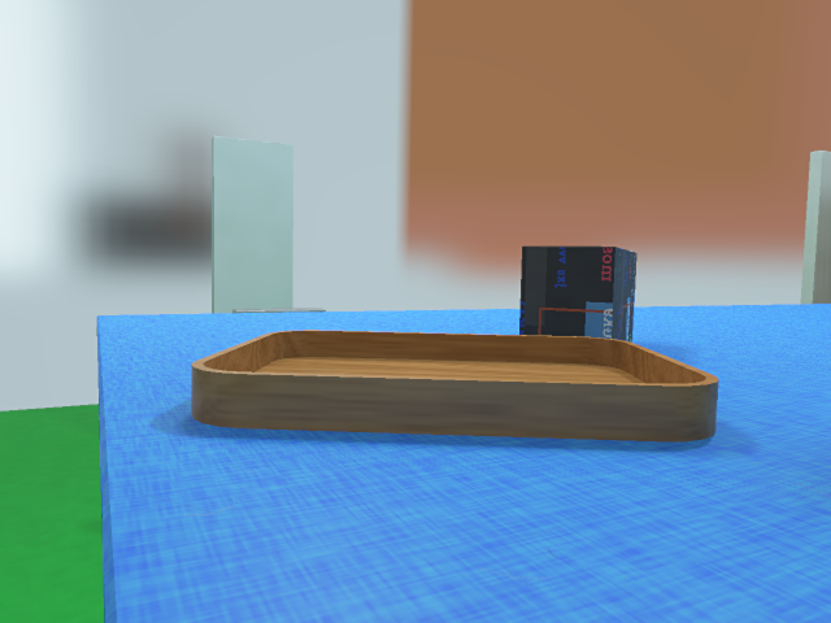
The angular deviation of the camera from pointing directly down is 86°.
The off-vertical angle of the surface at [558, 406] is 0°.
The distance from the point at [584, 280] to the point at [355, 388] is 26.0 centimeters.
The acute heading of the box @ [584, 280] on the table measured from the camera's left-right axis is 65°.
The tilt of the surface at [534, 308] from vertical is 0°.
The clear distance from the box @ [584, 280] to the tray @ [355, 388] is 4.2 centimeters.
